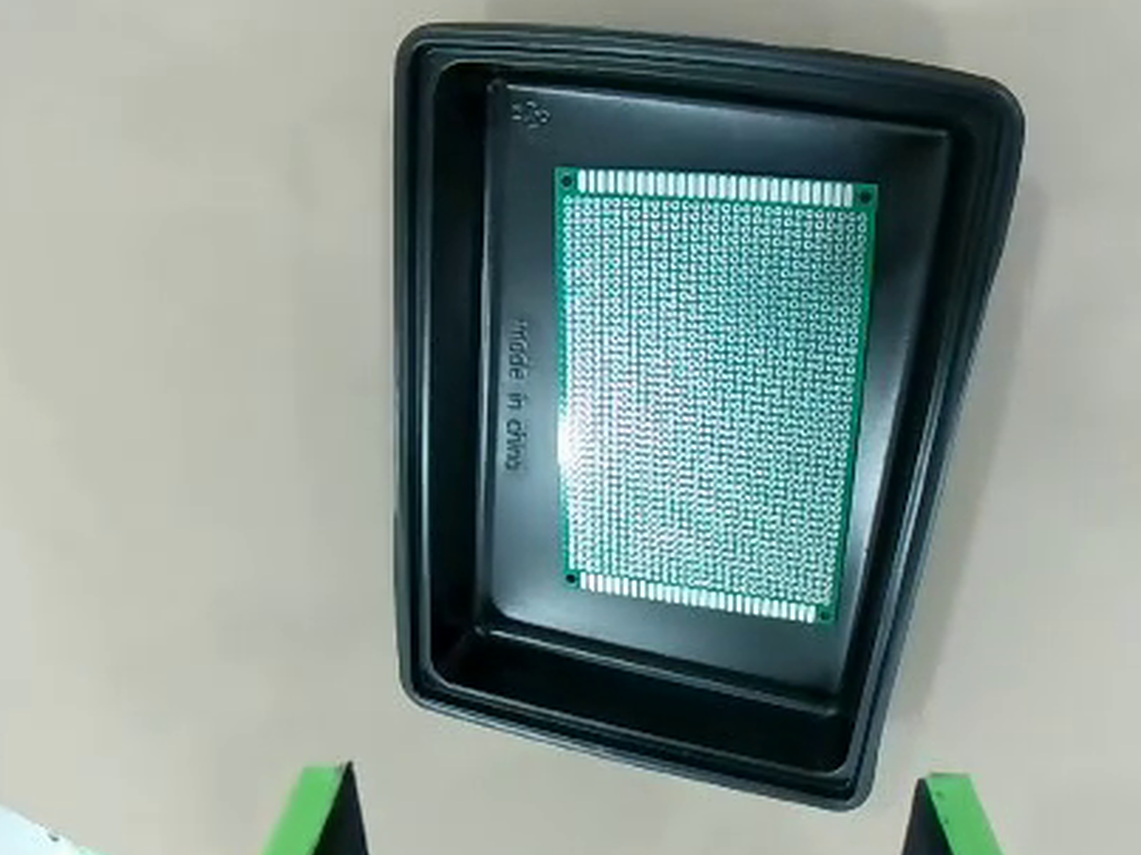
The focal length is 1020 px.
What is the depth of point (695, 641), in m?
0.292
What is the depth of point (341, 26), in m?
0.244
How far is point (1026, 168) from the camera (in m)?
0.217
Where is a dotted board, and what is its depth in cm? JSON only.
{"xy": [712, 287], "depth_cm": 24.7}
